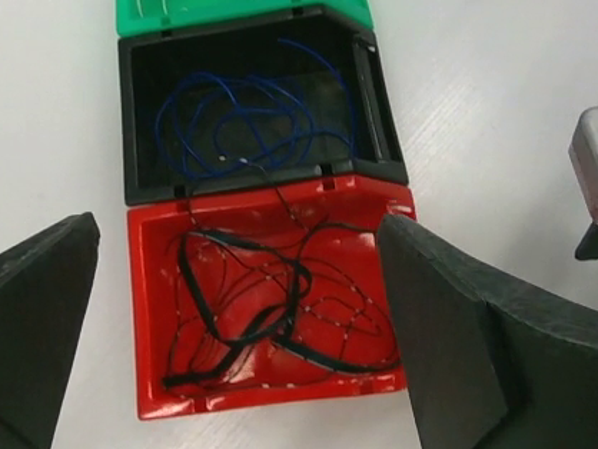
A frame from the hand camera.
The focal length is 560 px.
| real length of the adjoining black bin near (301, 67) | 18cm |
